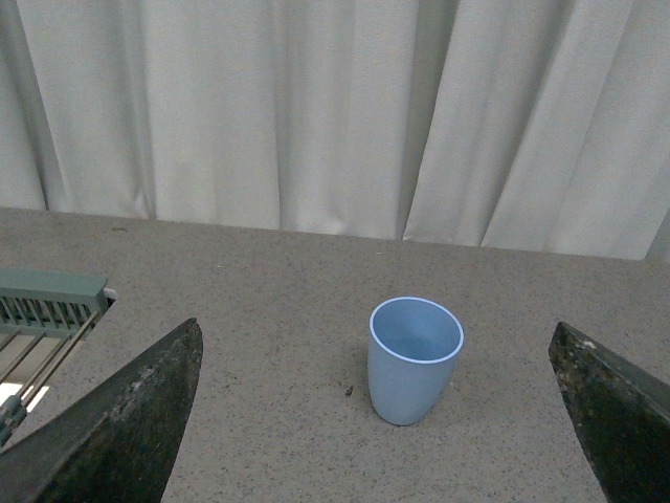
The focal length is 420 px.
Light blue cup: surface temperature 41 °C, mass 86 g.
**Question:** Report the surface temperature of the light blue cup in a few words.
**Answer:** 41 °C

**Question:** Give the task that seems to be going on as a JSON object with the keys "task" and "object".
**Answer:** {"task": "picking up the cup, possibly to place it in the rack", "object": "light blue cup"}

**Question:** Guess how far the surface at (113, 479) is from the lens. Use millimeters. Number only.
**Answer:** 66

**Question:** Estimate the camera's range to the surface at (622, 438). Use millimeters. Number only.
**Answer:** 78

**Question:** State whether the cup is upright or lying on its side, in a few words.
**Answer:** It is upright.

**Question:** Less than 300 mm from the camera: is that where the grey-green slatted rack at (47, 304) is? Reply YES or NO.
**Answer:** NO

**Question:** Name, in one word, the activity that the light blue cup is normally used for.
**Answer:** Drinking

